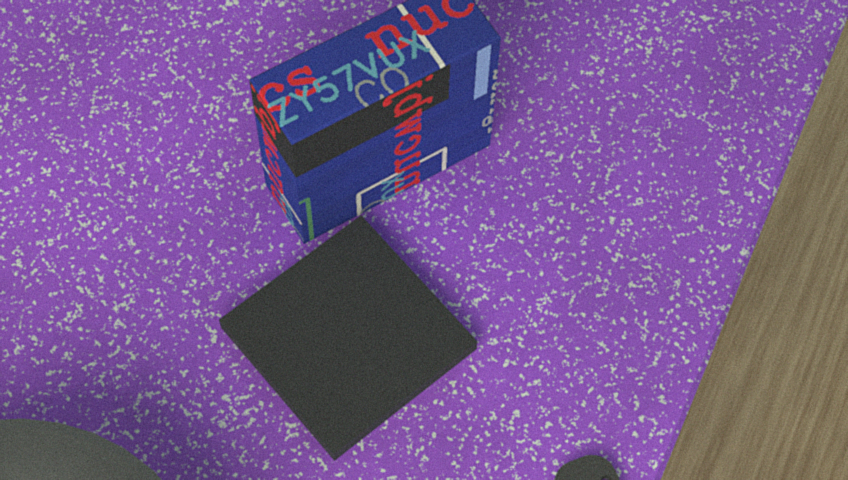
The depth at the box at <376, 110> is fifty-four centimetres.
The depth at the tile at <348, 336> is fifty-seven centimetres.
The depth at the point at <329, 167> is fifty-six centimetres.
The depth at the point at <389, 363> is fifty-seven centimetres.
The depth at the point at <198, 167> is sixty-one centimetres.
The depth at the point at <642, 247> is sixty centimetres.
The distance between the lens and the point at <561, 137> is sixty-two centimetres.
